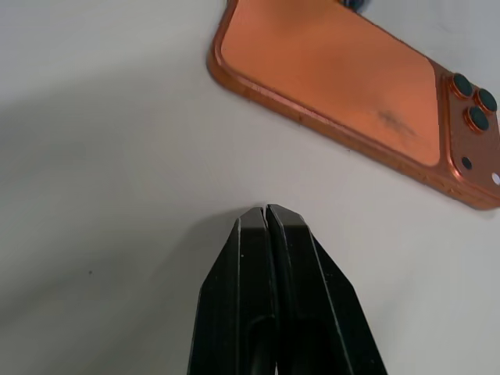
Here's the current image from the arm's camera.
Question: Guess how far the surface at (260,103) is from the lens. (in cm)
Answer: 11.5 cm

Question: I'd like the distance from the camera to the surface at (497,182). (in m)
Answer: 0.144 m

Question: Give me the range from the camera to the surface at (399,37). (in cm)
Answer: 17.3 cm

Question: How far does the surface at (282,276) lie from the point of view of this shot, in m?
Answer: 0.065 m

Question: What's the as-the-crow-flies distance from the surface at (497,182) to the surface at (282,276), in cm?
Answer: 13.8 cm

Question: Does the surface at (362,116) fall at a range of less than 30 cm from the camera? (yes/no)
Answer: yes

